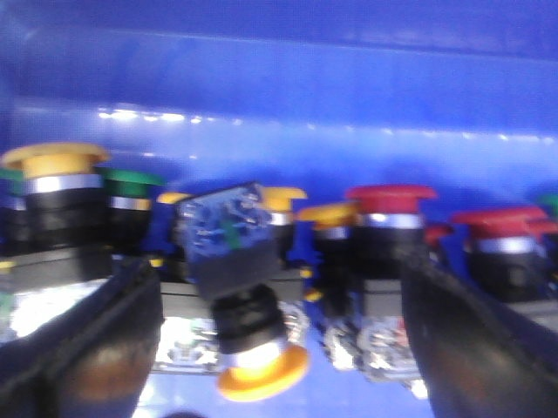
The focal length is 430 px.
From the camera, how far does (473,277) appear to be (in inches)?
7.36

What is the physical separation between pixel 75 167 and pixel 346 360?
0.140 m

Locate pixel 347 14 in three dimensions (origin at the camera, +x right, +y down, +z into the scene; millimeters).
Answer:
(32, -84, 206)

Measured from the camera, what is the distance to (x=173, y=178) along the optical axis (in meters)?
0.221

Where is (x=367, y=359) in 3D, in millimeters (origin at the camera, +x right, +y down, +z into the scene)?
(34, 66, 168)

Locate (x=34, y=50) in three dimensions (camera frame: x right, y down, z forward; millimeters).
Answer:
(-125, -71, 220)

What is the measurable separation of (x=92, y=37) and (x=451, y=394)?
0.745ft

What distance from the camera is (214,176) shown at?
0.732 ft

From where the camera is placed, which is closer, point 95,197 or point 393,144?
point 95,197

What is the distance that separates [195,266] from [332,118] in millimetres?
118

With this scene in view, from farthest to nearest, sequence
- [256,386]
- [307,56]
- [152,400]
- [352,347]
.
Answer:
[307,56], [152,400], [352,347], [256,386]

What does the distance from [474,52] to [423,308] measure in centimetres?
19.0

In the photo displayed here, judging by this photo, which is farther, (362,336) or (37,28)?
(37,28)

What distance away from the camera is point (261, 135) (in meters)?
0.229

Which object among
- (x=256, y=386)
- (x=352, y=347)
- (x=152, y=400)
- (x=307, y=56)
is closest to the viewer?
(x=256, y=386)

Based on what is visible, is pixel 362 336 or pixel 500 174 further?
pixel 500 174

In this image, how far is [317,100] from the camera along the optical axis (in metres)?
0.234

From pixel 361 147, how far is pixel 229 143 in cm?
7.1

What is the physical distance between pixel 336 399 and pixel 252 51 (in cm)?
18.7

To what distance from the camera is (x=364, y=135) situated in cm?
23.4

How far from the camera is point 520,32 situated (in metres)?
0.217

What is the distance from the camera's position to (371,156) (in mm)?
233

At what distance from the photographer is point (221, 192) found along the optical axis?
16.1cm
